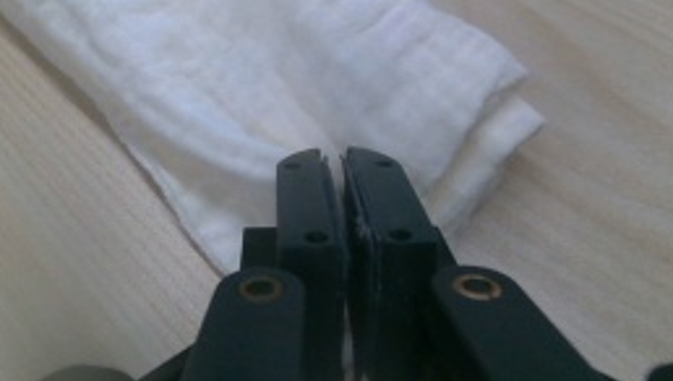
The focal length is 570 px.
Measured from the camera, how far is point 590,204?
4.75 inches

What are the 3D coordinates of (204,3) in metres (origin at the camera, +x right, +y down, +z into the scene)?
(-0.031, -0.043, 0.127)

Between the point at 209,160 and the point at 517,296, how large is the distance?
0.056 metres

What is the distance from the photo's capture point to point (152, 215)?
0.374 feet

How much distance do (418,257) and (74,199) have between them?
0.083 m

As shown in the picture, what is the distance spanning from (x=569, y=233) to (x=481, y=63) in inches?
1.54

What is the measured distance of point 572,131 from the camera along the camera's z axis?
128mm

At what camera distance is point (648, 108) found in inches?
5.14

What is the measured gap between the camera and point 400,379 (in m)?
0.077

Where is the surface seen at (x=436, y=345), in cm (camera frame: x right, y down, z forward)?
(1.2, 1.8, 6.9)

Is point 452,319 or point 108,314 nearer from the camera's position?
point 452,319

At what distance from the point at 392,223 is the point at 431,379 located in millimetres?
20

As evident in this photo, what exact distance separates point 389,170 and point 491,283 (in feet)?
0.085

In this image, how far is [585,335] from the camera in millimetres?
109

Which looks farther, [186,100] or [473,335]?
[186,100]

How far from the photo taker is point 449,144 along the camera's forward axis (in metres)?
0.101

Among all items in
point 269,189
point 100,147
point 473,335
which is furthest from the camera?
point 100,147

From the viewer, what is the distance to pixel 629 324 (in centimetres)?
11.0

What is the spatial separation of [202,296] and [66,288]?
2.9 centimetres

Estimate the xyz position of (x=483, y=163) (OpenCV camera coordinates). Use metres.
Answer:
(0.025, -0.005, 0.101)

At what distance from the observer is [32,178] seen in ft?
0.407

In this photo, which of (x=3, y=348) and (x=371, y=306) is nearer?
(x=371, y=306)

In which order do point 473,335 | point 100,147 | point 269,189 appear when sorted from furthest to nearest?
point 100,147 > point 269,189 > point 473,335
